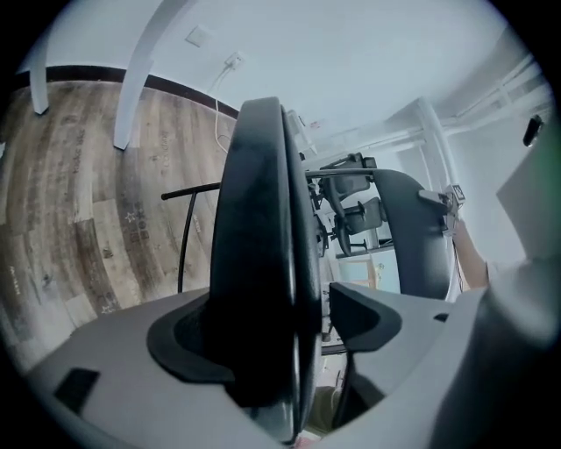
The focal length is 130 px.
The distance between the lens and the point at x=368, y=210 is 1.720m.
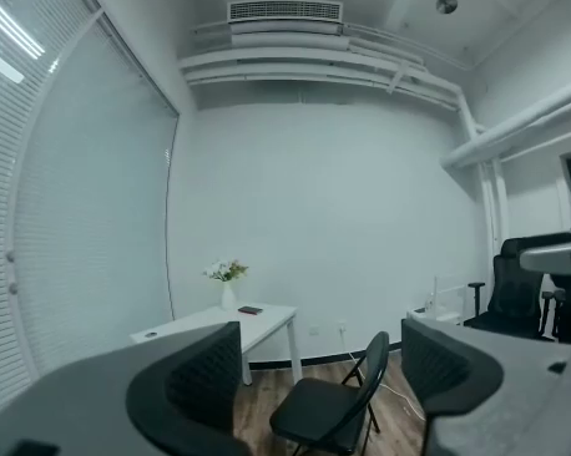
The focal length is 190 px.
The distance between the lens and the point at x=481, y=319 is 0.877m.
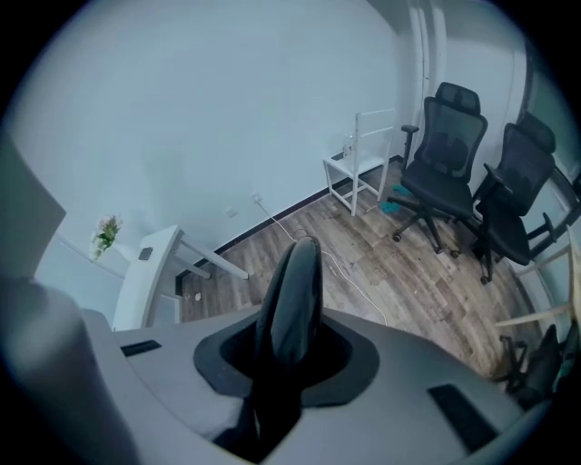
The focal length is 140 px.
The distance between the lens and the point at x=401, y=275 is 0.838m.
